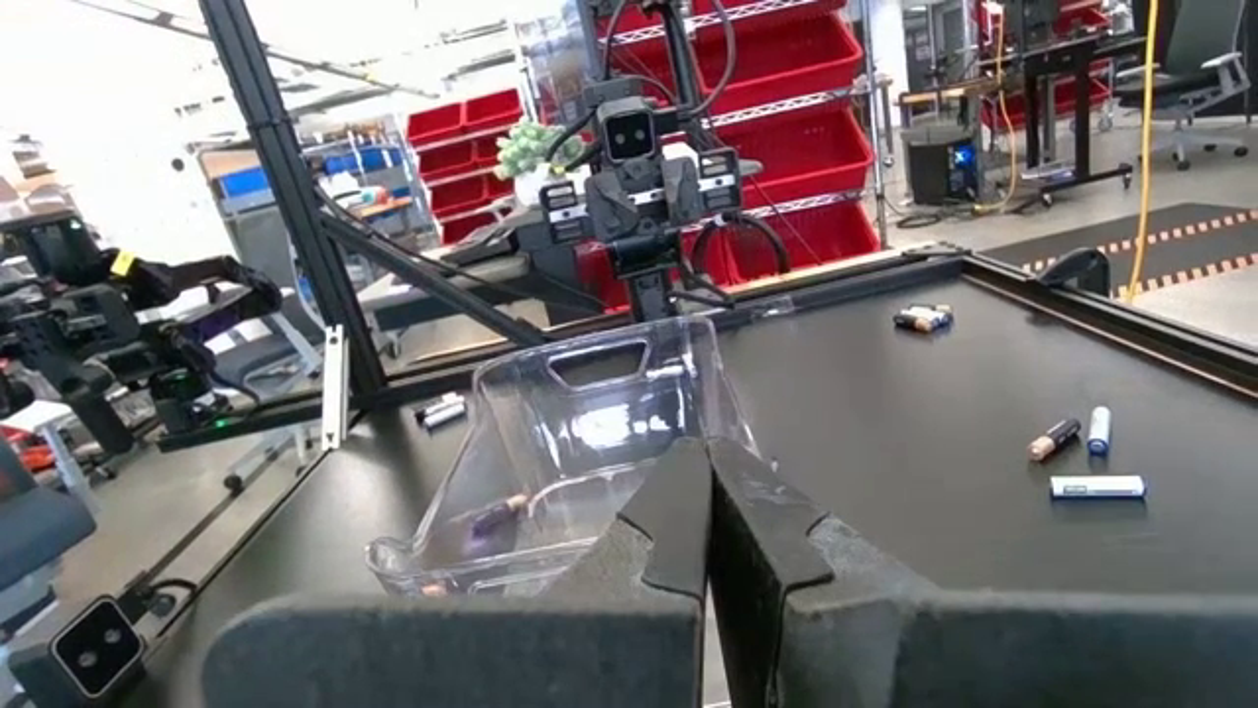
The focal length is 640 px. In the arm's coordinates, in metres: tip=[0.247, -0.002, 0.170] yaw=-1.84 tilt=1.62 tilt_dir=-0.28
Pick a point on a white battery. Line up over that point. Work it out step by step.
White battery: pixel (1072, 488)
Spot straight below the gripper: below the image
Gap right in the image: about 0.198 m
Gap up in the image: about 0.219 m
Image right, in the arm's axes = (cos(yaw), sin(yaw)) = (cos(-1.84), sin(-1.84)) = (-0.266, -0.964)
Image up, in the arm's axes = (-sin(yaw), cos(yaw)) = (0.964, -0.266)
Move = gap right * image right + gap up * image up = 0.198 * (-0.266, -0.964) + 0.219 * (0.964, -0.266) = (0.158, -0.249) m
Target = tip + move = (0.247, -0.002) + (0.158, -0.249) = (0.405, -0.251) m
Distance to move = sqrt(0.158^2 + (-0.249)^2) = 0.295 m
Lined up before moving (within 0.02 m)? 0.295 >= 0.02, so no
